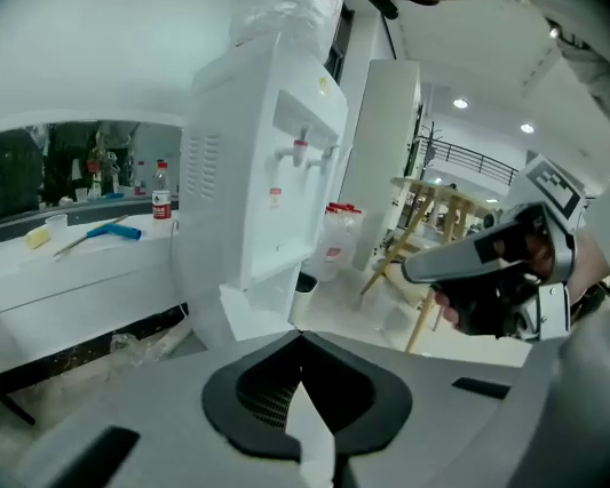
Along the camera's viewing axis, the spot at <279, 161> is 311 millimeters out.
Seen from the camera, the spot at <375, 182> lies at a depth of 1280 millimeters.
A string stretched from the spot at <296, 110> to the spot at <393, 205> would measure 1353 millimeters.
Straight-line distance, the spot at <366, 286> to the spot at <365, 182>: 811 millimeters.
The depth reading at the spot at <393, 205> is 1379 millimeters.
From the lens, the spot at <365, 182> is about 1316 millimeters away.
